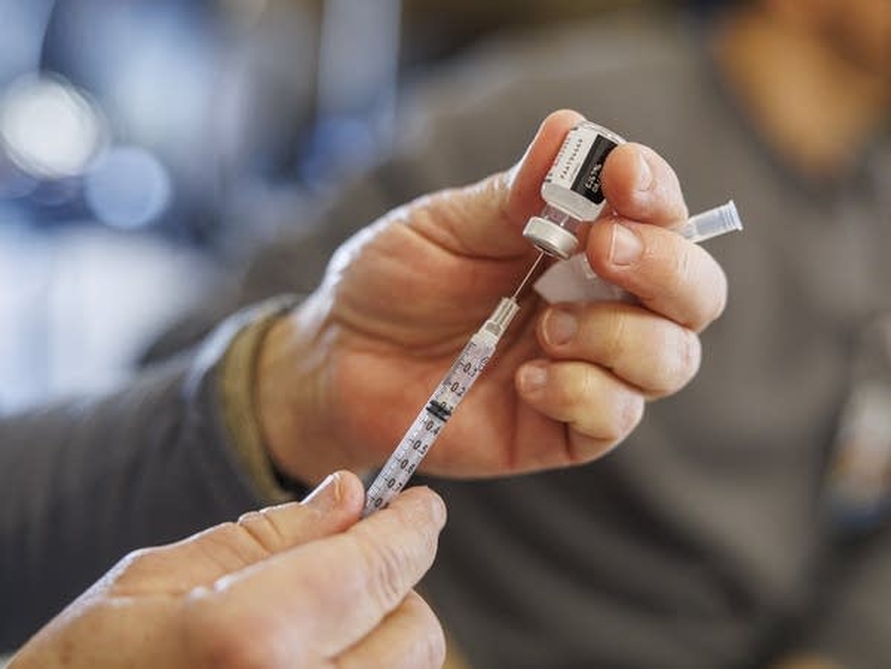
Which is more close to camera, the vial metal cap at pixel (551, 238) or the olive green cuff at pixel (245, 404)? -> the vial metal cap
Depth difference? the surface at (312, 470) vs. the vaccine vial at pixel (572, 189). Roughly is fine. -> about 61 mm
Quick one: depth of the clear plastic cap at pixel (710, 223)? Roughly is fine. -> about 348 mm
